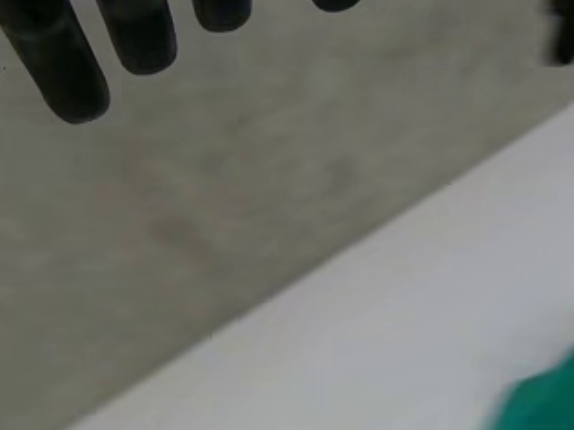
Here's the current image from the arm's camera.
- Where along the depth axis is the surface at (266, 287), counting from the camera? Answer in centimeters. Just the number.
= 72.3
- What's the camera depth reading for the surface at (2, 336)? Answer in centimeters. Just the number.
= 63.3
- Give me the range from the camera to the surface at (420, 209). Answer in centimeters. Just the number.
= 75.7
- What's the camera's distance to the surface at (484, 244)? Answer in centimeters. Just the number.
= 56.0
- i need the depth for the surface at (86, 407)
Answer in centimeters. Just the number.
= 66.0
